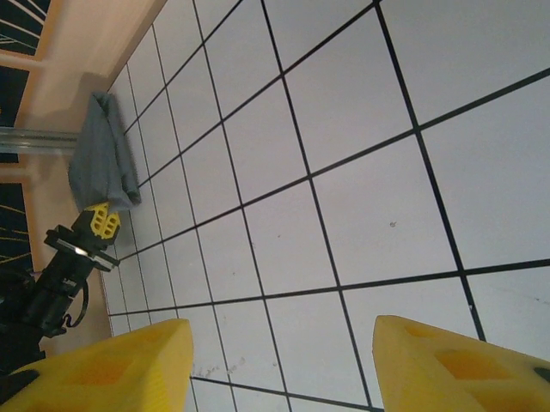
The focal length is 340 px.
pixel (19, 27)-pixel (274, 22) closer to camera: pixel (274, 22)
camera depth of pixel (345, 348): 11.3 inches
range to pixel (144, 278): 22.3 inches
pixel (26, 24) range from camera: 18.1 inches
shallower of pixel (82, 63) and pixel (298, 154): pixel (298, 154)
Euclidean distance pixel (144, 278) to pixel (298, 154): 15.3 inches
